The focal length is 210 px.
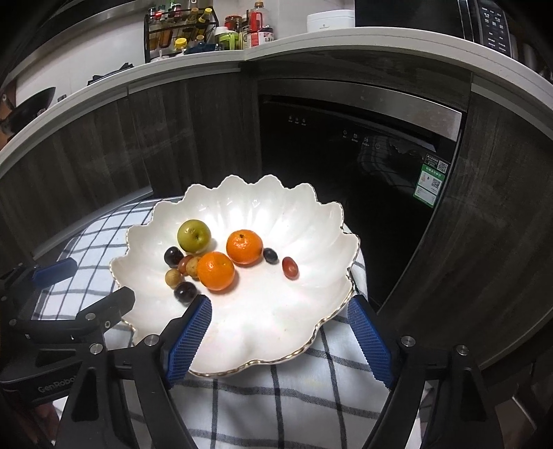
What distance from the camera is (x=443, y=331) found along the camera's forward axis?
1.106 ft

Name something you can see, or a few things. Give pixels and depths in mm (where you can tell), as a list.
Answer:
- green apple (194, 236): 264 mm
- checked cloth (276, 397): 155 mm
- black dishwasher (345, 165): 442 mm
- white scalloped bowl (262, 327): 203 mm
- spice rack (182, 28)

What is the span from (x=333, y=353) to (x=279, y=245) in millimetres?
162

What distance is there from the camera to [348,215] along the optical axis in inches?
19.91

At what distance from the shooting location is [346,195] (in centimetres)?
48.2

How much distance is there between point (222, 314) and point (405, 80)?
434mm

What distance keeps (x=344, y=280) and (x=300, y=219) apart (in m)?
0.128

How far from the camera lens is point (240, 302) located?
0.758 ft

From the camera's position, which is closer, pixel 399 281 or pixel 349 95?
pixel 349 95

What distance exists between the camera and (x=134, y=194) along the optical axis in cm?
56.7

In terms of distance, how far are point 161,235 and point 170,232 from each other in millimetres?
16

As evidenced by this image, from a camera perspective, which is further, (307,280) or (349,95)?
(349,95)

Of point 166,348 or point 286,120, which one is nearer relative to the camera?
point 166,348

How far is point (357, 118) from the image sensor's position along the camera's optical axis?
35.3cm

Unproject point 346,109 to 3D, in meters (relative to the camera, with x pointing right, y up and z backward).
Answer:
(0.137, 0.264, -0.364)

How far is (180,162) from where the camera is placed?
0.613m

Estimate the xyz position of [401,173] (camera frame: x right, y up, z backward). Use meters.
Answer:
(0.223, 0.117, -0.330)

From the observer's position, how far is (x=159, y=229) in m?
0.278
